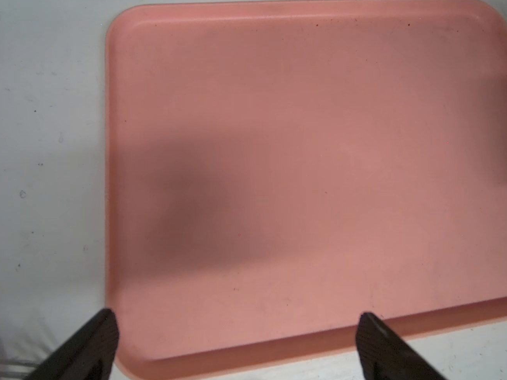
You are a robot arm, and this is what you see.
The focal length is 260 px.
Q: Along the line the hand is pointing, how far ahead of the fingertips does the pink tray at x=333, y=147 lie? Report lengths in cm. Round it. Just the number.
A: 15
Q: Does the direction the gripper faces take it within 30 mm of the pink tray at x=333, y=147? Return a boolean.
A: False
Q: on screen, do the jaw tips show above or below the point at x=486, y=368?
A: Above
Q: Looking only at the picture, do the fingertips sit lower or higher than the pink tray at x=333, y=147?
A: Lower
